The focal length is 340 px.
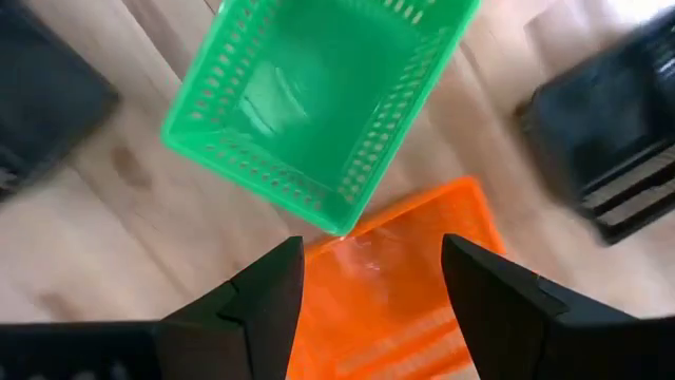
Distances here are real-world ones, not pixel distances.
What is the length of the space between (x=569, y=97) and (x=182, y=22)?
0.282 m

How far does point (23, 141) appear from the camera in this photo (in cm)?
22.9

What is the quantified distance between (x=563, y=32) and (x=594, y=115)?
0.218 ft

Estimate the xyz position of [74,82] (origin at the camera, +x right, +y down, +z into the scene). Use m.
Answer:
(-0.182, -0.072, 0.227)

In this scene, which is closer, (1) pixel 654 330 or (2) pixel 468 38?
(1) pixel 654 330

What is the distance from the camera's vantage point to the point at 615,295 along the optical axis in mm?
280

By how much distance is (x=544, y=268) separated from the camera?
272 mm

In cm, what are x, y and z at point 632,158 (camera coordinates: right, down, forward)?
(22.5, -2.4, 26.3)

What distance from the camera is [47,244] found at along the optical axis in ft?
0.795

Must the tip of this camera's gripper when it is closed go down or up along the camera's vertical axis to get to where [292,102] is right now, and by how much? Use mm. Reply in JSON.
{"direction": "up", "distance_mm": 80}

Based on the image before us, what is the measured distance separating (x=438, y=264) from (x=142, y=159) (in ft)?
0.759

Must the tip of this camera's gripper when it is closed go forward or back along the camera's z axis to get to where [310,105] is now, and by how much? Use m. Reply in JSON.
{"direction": "forward", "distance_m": 0.131}

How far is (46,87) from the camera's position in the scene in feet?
0.742

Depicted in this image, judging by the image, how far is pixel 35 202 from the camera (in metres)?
0.239

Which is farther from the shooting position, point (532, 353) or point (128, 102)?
point (128, 102)

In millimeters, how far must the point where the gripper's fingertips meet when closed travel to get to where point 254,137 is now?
161

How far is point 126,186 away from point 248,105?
0.105 metres

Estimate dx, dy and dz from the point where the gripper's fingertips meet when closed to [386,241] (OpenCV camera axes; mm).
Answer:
(22, 20, 150)

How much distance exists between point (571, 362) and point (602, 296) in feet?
0.961

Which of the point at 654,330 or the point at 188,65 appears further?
the point at 188,65

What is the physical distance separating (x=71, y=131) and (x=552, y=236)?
363 millimetres

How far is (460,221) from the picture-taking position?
10.24 inches

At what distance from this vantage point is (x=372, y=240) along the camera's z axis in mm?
258

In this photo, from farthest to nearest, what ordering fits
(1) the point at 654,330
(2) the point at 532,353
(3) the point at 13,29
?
(3) the point at 13,29 → (2) the point at 532,353 → (1) the point at 654,330

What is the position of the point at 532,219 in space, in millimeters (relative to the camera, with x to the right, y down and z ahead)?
(147, 23, 265)

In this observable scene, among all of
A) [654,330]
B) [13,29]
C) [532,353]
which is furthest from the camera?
[13,29]

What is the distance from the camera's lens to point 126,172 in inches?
9.45
